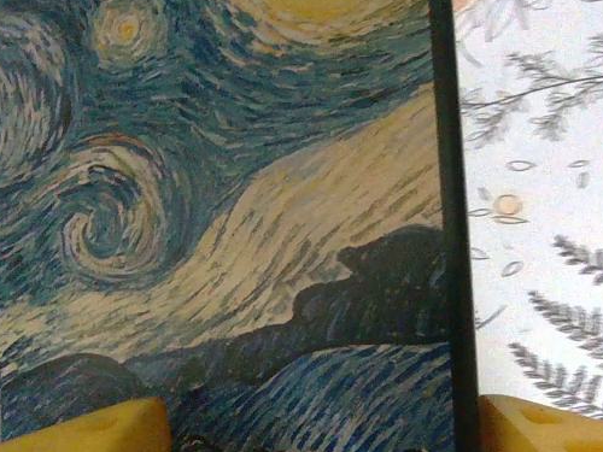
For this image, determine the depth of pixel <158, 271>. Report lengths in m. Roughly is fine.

0.10 metres

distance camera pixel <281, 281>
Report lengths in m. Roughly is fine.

0.09 metres

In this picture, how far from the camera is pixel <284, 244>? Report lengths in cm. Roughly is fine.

9 centimetres

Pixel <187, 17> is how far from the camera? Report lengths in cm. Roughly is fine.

11 centimetres

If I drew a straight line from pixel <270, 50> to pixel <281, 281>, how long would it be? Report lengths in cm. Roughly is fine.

5 centimetres

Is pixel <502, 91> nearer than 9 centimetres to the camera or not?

no

